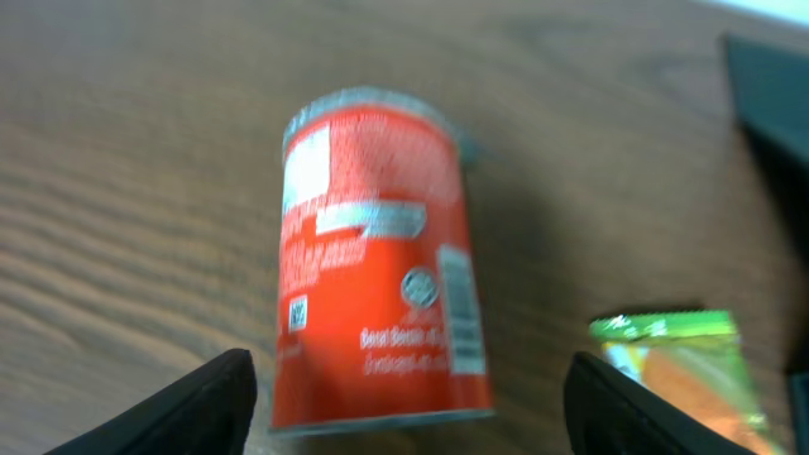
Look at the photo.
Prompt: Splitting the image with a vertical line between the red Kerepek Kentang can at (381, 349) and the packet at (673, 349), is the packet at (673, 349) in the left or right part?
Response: right

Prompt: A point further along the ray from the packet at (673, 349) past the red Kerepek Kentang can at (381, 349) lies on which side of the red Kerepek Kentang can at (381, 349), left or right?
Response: left

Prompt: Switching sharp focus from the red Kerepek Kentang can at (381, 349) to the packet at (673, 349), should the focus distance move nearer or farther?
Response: farther

